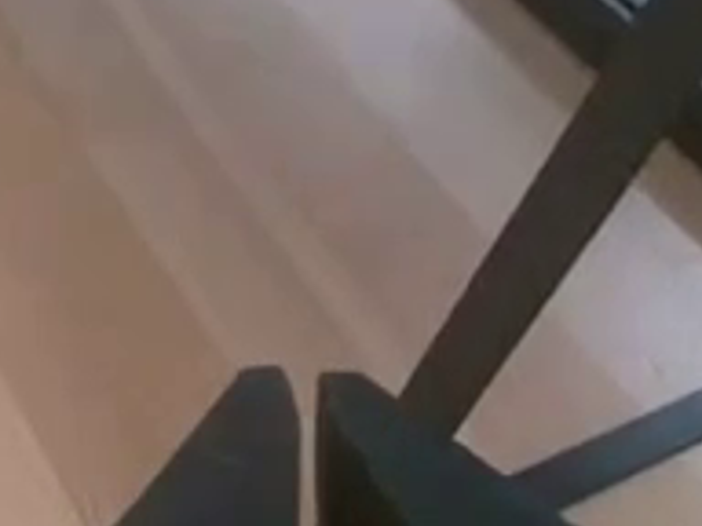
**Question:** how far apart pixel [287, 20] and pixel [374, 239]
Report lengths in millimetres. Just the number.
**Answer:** 97

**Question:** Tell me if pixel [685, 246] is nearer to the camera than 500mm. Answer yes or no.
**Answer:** Yes

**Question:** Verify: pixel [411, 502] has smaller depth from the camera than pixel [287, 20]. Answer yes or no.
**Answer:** Yes

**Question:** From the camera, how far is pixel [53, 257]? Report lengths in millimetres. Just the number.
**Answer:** 262

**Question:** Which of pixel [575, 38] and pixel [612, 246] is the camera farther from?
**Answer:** pixel [575, 38]

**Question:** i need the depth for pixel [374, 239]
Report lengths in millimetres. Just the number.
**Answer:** 309

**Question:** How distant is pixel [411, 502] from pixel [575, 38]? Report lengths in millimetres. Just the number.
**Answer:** 358

